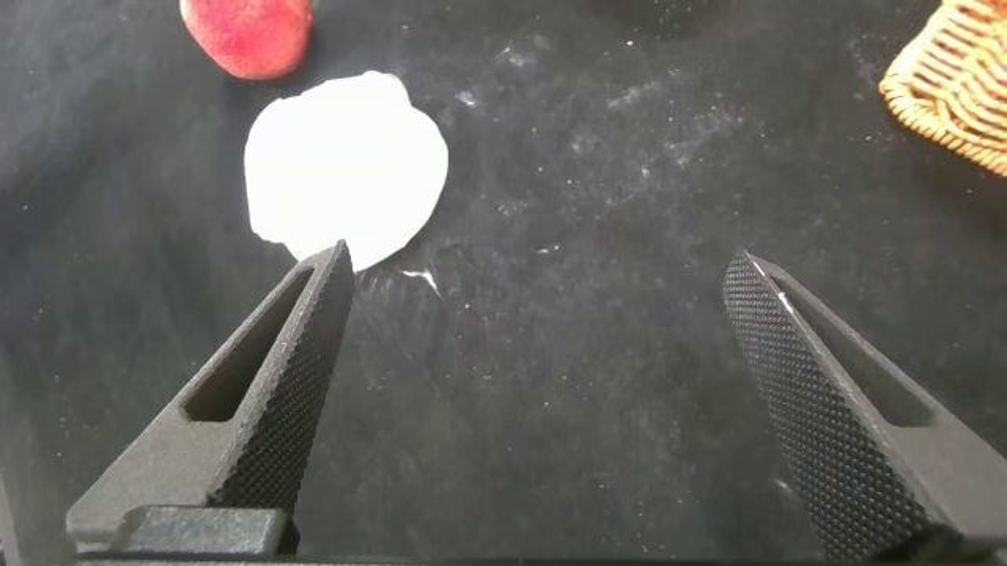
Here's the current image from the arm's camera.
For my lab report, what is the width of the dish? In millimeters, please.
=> 108 millimeters.
